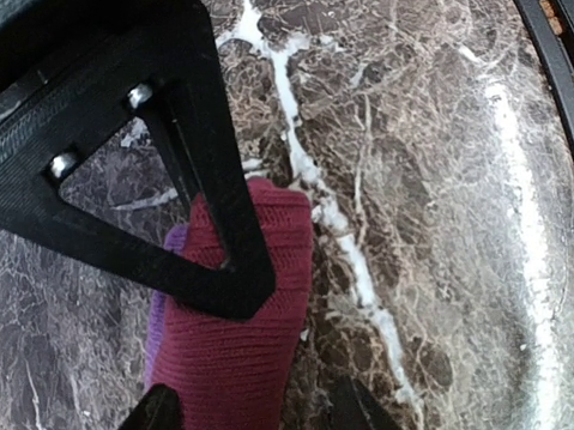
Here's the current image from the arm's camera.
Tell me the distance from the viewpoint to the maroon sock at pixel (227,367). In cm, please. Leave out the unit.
10.3
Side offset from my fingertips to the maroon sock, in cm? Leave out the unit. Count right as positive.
-0.8
